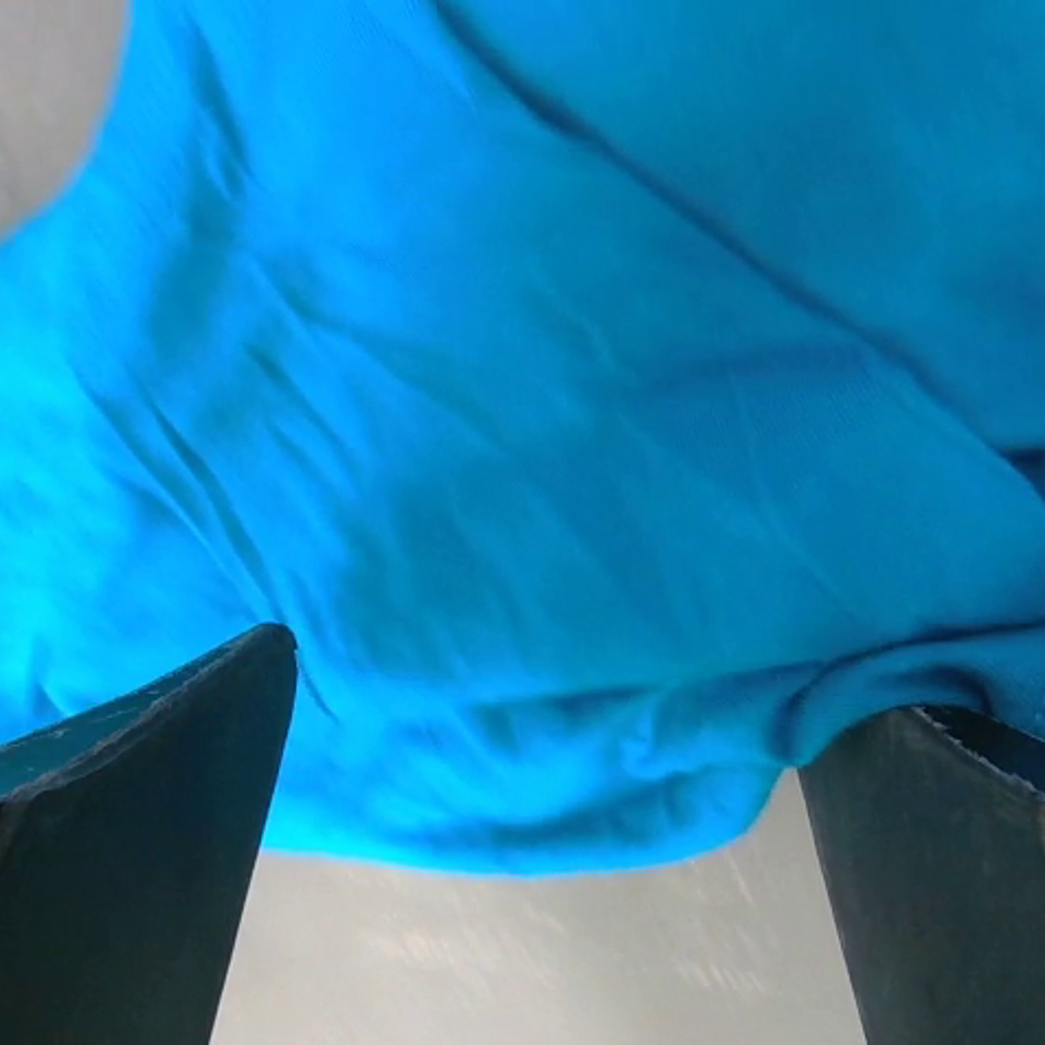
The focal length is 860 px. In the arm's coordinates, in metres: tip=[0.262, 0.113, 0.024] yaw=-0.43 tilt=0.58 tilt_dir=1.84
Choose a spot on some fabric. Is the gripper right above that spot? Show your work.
Fabric: at (675, 385)
Spot straight below the gripper: (538, 642)
Gap right in the picture ≈ 0.019 m
Gap up in the picture ≈ 0.047 m
Picture right, in the arm's axes = (cos(yaw), sin(yaw)) = (cos(-0.43), sin(-0.43)) = (0.909, -0.417)
Picture up, in the arm's axes = (-sin(yaw), cos(yaw)) = (0.417, 0.909)
Move = gap right × picture right + gap up × picture up = 0.019 × (0.909, -0.417) + 0.047 × (0.417, 0.909) = (0.037, 0.035) m
Goal = tip + move = (0.262, 0.113) + (0.037, 0.035) = (0.299, 0.148) m
Length of the move = √(0.037² + 0.035²) = 0.051 m
Lined up (within 0.02 m)? 0.051 ≥ 0.02, so no
